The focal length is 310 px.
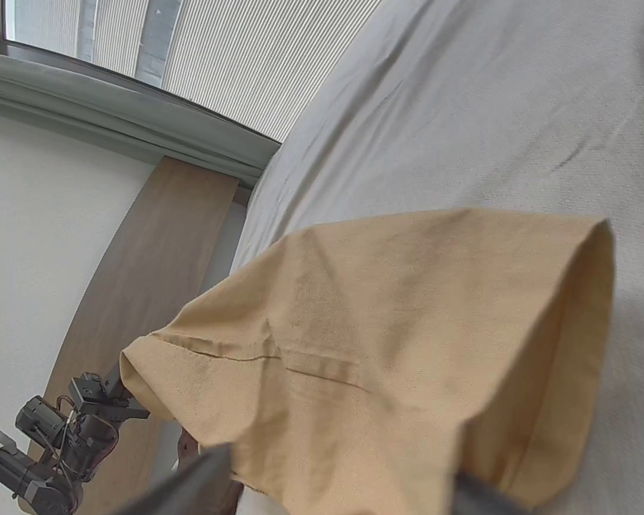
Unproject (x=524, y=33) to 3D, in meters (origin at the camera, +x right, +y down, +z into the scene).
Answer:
(0.169, -0.191, 0.198)

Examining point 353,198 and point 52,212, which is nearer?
point 353,198

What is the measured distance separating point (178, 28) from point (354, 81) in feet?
2.908

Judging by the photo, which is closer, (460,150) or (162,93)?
(460,150)

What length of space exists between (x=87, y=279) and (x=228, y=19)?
109.6cm

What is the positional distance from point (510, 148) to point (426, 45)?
0.905ft

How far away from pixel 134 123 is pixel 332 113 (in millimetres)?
987

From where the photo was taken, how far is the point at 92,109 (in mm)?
1082

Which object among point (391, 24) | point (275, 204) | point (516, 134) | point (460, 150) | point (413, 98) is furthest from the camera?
point (275, 204)

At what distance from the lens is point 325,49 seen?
1041 mm

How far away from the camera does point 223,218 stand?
1315mm

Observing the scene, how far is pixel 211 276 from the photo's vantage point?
3.836ft

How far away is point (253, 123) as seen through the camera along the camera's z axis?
1.313m

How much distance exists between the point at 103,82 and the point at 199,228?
2.535 ft

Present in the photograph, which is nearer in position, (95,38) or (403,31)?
(403,31)

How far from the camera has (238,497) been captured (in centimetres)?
36.0

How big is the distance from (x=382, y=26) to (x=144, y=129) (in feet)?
3.529

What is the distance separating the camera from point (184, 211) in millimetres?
1240

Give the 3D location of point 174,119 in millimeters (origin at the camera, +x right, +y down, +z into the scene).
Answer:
(-616, -592, 1170)

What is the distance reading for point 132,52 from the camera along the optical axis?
1055 mm

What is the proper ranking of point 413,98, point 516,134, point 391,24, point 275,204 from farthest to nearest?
point 275,204
point 391,24
point 413,98
point 516,134

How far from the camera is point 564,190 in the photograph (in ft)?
0.459

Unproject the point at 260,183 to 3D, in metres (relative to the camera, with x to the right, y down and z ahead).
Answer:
(-0.266, -0.327, 1.319)
